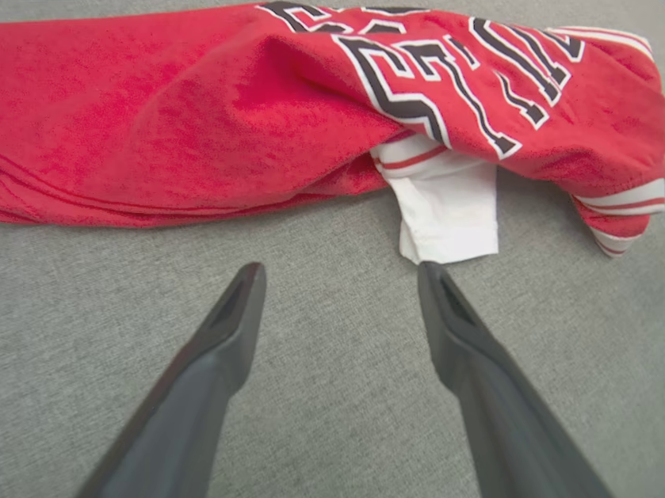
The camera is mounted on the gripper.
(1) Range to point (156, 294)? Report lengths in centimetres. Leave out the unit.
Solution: 16.0
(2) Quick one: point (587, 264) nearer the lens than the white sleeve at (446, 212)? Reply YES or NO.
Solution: NO
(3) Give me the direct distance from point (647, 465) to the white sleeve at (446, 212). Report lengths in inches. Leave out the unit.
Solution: 7.1
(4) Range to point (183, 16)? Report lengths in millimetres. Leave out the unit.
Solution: 196
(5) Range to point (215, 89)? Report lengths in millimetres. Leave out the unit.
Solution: 133
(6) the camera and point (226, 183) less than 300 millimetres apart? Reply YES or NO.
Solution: YES
